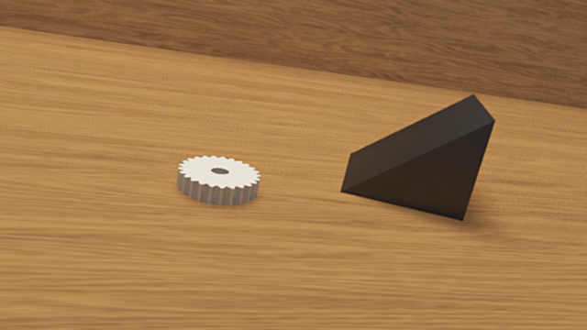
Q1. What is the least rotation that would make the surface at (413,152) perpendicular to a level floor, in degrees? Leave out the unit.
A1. 50

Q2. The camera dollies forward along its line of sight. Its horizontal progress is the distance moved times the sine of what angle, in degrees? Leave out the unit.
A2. 70

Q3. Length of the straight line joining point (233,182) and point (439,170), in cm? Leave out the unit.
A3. 14

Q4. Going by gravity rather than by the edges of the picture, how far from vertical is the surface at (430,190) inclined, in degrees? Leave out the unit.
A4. 0

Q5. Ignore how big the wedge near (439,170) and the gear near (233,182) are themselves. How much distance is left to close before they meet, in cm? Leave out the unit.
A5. 6

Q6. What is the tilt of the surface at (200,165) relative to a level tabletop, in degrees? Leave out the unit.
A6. 0

